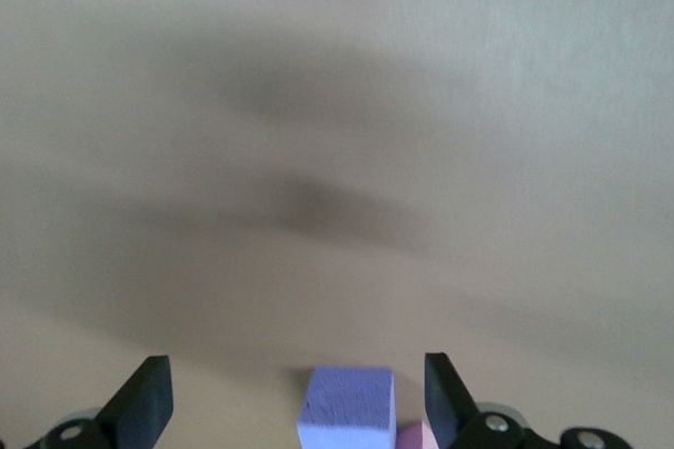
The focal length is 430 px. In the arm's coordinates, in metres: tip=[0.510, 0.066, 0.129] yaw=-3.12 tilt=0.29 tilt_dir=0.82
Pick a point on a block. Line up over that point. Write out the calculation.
Block: at (348, 418)
Where the gripper would land: (350, 230)
Error right in the image ≈ 0.007 m
Error up in the image ≈ -0.108 m
Image right, in the arm's axes = (cos(yaw), sin(yaw)) = (cos(-3.12), sin(-3.12)) = (-1.000, -0.022)
Image up, in the arm's axes = (-sin(yaw), cos(yaw)) = (0.022, -1.000)
Move = error right × image right + error up × image up = 0.007 × (-1.000, -0.022) + (-0.108) × (0.022, -1.000) = (-0.009, 0.108) m
Goal = tip + move = (0.510, 0.066) + (-0.009, 0.108) = (0.501, 0.174) m
Distance to move = √((-0.009)² + 0.108²) = 0.108 m
Lined up before the move (within 0.02 m)? 0.108 ≥ 0.02, so no
